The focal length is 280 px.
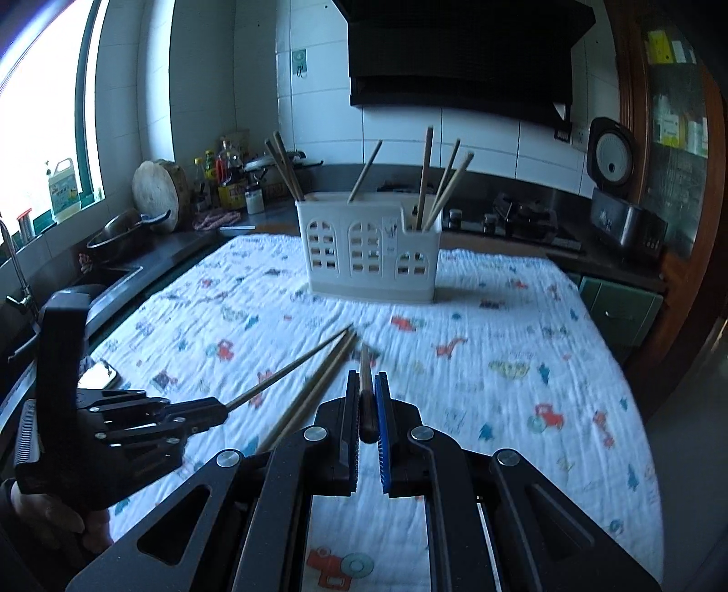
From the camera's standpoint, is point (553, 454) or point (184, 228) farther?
point (184, 228)

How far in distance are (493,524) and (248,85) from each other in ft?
5.205

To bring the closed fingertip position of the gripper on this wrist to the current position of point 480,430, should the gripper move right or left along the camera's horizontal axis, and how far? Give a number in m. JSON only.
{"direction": "right", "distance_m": 0.107}

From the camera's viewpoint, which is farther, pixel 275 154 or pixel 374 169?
pixel 374 169

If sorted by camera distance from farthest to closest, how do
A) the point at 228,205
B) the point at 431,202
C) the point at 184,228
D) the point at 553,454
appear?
the point at 228,205 > the point at 184,228 > the point at 431,202 > the point at 553,454

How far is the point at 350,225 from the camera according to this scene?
34.8cm

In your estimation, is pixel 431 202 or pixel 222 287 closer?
pixel 431 202

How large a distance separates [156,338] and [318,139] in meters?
1.106

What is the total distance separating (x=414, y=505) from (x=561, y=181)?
1.306m

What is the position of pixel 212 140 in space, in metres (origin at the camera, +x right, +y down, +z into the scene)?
(-0.685, -0.776, 0.974)

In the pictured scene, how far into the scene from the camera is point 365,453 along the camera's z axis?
0.216 metres

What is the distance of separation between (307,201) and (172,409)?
32.9 centimetres

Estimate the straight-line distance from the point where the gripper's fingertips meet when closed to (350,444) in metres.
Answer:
0.052

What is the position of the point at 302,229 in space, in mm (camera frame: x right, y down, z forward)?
(-84, -113, 375)

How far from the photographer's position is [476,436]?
0.220 m

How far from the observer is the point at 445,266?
1.636 ft

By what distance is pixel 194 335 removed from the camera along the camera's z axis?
34.9 cm

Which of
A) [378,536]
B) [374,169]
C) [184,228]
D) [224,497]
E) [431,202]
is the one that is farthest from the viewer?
[374,169]

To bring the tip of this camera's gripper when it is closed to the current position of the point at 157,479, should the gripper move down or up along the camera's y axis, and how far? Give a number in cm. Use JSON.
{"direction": "down", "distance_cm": 5.5}

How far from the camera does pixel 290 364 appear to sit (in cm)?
29.9

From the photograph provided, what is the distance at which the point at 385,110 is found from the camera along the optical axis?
0.948 meters

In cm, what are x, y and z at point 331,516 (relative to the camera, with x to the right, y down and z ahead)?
(-2.4, 15.5, 16.8)

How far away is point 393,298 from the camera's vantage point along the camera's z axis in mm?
399

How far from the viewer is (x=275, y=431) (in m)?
0.230

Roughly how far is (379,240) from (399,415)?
28.7cm

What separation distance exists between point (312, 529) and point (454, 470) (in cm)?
16.6

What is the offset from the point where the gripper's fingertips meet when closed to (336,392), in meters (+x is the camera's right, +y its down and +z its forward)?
(-0.027, 0.046, 0.143)
